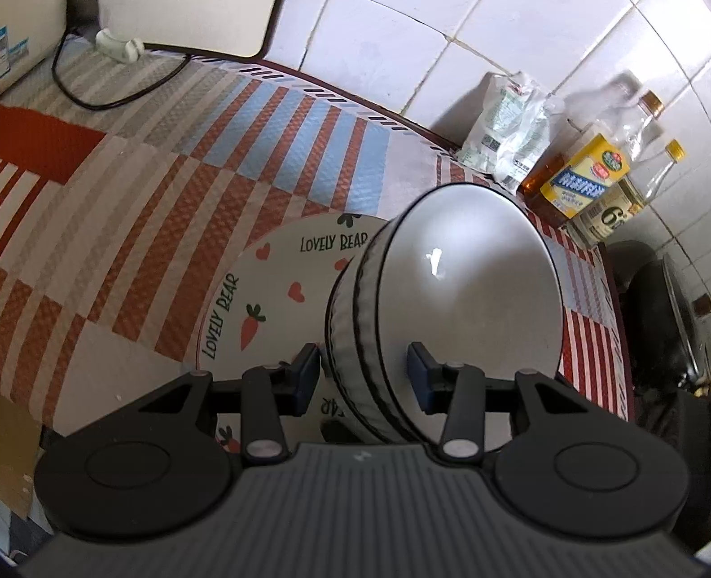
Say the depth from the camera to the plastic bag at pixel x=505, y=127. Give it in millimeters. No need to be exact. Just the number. 347
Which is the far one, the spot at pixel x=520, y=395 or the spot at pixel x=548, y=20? spot at pixel x=548, y=20
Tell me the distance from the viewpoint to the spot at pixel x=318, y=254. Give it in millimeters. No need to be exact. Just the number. 219
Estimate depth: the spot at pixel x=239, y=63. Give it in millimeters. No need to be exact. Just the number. 325
